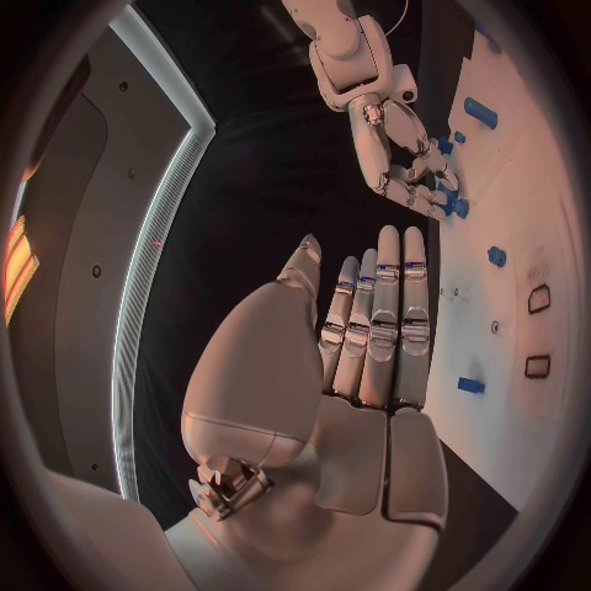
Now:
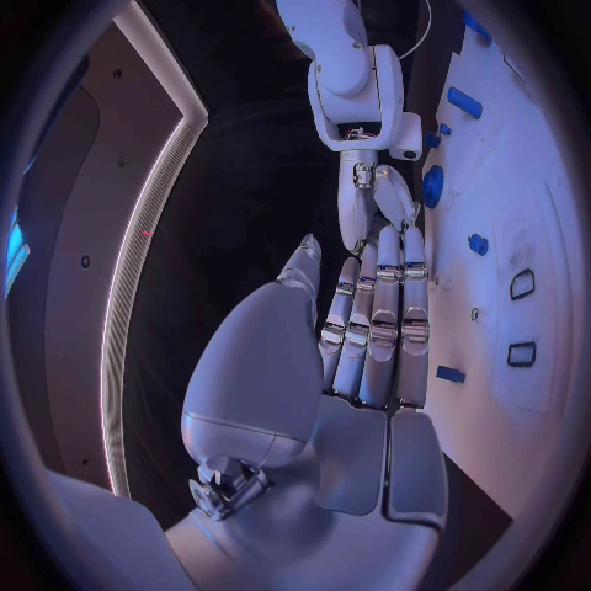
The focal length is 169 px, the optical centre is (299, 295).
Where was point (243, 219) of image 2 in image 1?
[253, 229]
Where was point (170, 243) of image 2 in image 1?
[180, 253]
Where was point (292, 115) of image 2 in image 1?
[299, 122]
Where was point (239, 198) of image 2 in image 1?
[249, 208]
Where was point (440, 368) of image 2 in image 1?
[461, 380]
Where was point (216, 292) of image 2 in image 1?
[227, 302]
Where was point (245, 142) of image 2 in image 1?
[253, 151]
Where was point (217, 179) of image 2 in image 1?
[226, 188]
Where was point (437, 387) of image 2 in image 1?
[458, 398]
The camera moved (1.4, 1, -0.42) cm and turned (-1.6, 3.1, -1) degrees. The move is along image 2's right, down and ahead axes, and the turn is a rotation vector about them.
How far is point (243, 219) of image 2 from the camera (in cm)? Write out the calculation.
In image 1: (253, 229)
Lens distortion: too large to triangulate
Estimated depth ~ 70.9 cm
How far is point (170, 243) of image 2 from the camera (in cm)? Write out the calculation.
In image 1: (180, 253)
Lens distortion: too large to triangulate
Estimated depth ~ 83.2 cm
